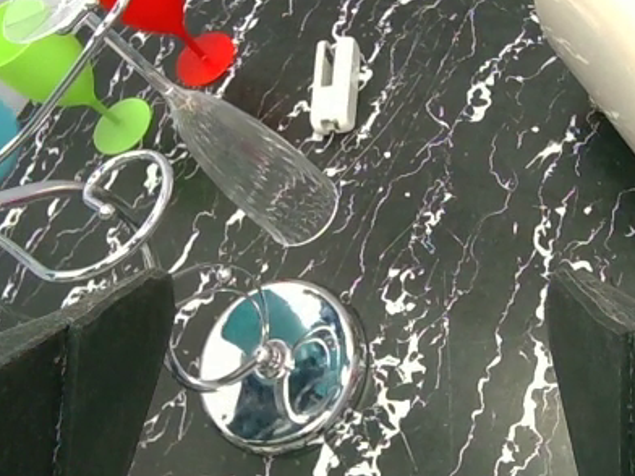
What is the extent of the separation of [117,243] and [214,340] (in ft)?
0.606

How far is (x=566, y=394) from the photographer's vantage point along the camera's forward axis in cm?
13.1

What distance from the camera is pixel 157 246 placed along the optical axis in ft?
2.146

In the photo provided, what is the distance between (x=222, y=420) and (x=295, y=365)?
7.3 centimetres

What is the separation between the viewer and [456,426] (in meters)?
0.469

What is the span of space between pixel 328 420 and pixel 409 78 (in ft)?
1.075

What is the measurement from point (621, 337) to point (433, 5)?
0.600m

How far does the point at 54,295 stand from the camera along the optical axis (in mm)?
684

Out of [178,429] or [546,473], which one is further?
[178,429]

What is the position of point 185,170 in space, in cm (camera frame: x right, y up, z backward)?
(-13.5, 7.1, -68.1)

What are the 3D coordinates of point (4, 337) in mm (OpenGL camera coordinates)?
(-48, -15, -104)

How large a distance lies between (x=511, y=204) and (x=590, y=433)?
422 millimetres

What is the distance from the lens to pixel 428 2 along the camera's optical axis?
0.642 meters

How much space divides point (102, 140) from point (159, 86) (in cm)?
45.1

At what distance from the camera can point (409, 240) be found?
544 mm

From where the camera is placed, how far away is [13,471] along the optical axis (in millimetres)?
90

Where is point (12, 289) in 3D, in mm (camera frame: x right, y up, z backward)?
(-319, -53, -712)

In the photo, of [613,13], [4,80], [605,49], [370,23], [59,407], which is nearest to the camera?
[59,407]

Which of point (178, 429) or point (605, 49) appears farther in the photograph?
point (178, 429)

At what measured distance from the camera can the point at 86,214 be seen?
0.712 m

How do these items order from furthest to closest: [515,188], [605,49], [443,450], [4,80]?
[4,80] → [515,188] → [443,450] → [605,49]

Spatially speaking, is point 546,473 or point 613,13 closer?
point 613,13

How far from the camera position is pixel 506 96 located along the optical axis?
56.0 cm
